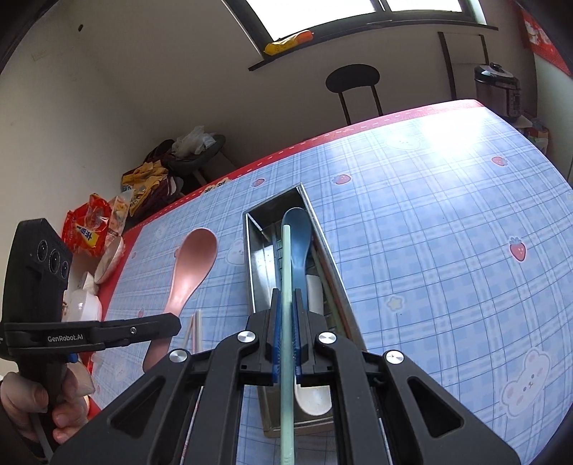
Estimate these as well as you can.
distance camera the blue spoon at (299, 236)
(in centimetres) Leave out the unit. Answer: 26.2
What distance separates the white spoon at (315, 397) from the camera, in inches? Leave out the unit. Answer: 5.8
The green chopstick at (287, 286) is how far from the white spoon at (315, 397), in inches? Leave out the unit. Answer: 4.3
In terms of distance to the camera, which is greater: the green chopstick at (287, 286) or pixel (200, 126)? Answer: pixel (200, 126)
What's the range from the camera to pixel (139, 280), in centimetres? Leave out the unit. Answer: 44.7
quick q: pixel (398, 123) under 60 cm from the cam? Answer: yes
